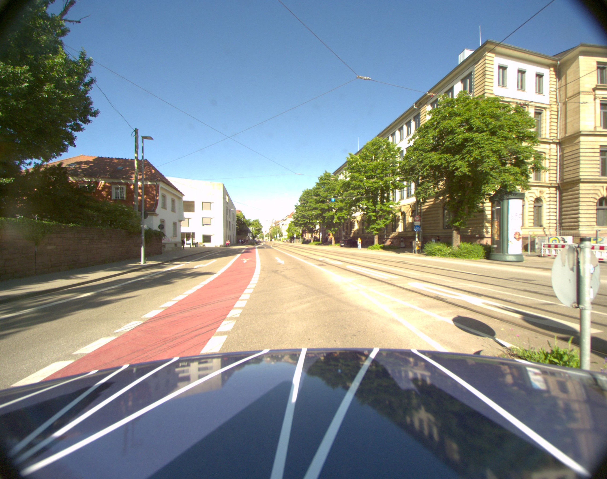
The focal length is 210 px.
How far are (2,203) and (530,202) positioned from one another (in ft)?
130

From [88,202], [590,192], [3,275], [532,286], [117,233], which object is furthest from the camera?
[590,192]

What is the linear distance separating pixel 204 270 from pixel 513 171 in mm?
19490

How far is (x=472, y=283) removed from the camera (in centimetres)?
764

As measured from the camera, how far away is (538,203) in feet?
73.7

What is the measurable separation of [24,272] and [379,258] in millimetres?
20065

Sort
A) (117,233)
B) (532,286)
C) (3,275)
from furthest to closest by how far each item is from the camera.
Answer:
(117,233) > (3,275) > (532,286)

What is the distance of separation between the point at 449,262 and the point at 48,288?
20831 mm

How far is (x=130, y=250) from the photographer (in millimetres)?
16911

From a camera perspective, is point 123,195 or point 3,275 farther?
point 123,195

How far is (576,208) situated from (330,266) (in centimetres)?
2602

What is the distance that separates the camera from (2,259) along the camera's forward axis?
836 centimetres

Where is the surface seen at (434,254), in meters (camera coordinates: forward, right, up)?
(17.96, 10.89, -1.03)

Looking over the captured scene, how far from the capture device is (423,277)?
8845 millimetres

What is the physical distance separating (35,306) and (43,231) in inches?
241

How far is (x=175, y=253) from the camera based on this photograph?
953 inches

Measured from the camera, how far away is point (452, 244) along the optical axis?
1866 cm

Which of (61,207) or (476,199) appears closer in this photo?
(61,207)

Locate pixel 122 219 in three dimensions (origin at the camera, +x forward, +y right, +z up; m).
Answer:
(15.89, -13.61, 1.64)

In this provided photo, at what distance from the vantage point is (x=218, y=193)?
45.3 m

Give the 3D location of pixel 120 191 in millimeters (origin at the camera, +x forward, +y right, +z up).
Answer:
(22122, -19069, 5253)

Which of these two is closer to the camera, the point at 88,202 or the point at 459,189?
the point at 88,202

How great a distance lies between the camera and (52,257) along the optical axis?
10.4 metres
